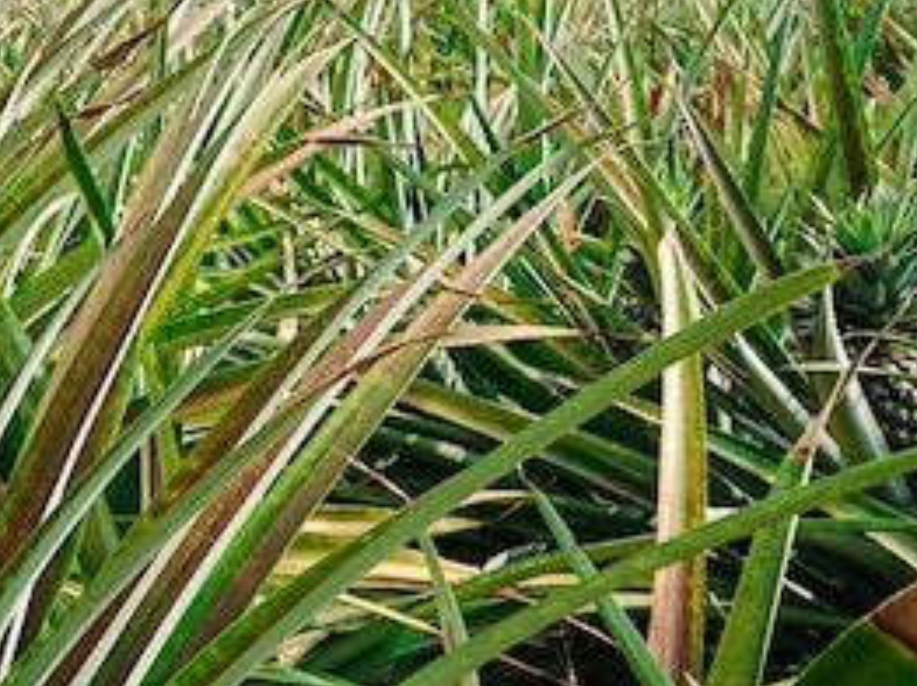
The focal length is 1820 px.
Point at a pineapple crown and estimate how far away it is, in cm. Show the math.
Pixel: (890, 257)
Edges: (880, 183), (901, 327)
Size in pixels = √((901 − 880)² + (327 − 183)²) = 146 px
True size ≈ 12.1 cm
Depth = focal length × true size / size in pixels = 1820 × 12.1 / 146 = 150.8 cm
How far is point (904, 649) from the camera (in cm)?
68.8
